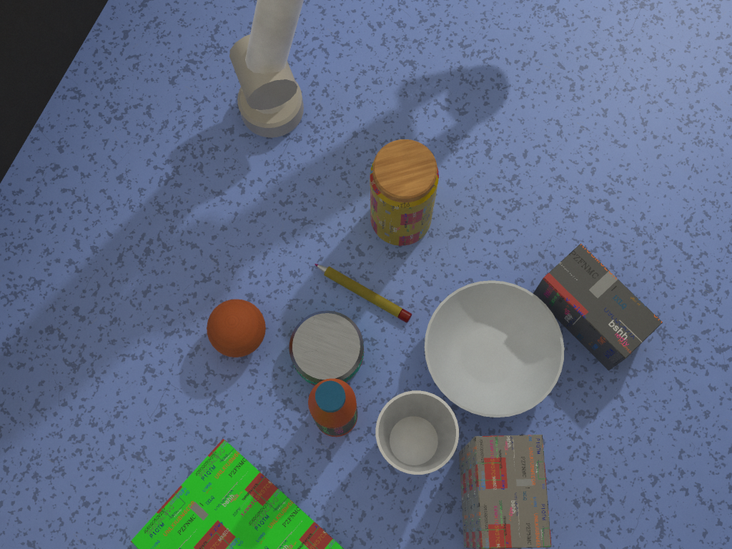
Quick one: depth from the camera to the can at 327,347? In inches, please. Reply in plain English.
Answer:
The z-distance from the camera to the can at 327,347 is 39.3 inches.
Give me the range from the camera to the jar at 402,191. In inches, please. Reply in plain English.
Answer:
In camera coordinates, the jar at 402,191 has a depth of 36.4 inches.
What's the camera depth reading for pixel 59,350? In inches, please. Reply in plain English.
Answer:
The photo places pixel 59,350 at a depth of 40.8 inches.
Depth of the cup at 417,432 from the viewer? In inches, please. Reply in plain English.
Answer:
The cup at 417,432 is at a depth of 39.4 inches.
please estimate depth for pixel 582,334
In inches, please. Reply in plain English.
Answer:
Pixel 582,334 has a depth from the camera of 39.6 inches.
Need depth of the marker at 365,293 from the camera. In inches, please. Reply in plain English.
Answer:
In camera coordinates, the marker at 365,293 has a depth of 40.9 inches.
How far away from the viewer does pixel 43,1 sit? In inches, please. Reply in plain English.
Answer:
Looking through the camera, pixel 43,1 is about 40.7 inches away.
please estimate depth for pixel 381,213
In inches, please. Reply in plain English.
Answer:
In this image, the depth of pixel 381,213 is roughly 38.7 inches.
